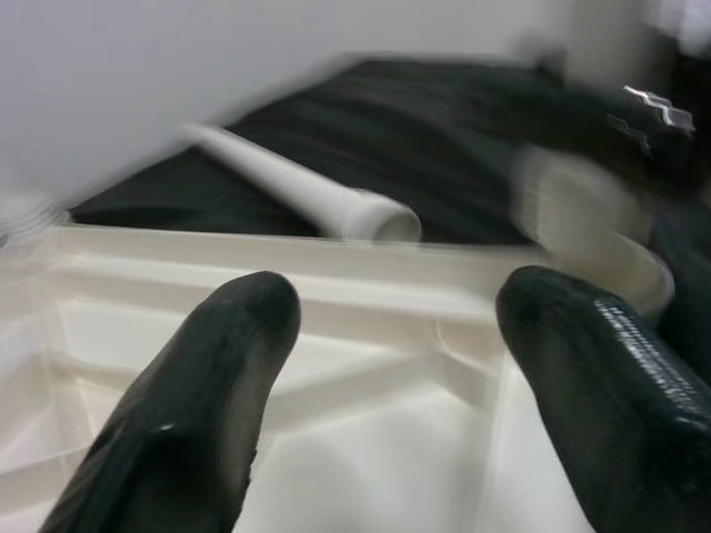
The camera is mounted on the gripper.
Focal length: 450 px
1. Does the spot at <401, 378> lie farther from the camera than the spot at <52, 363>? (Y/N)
N
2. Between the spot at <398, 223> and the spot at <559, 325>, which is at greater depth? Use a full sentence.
Depth comparison of the spot at <398, 223> and the spot at <559, 325>: the farther is the spot at <398, 223>.
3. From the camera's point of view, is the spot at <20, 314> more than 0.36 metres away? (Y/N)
N
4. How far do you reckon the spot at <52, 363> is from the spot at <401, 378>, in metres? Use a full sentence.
The distance of the spot at <52, 363> from the spot at <401, 378> is about 0.197 metres.
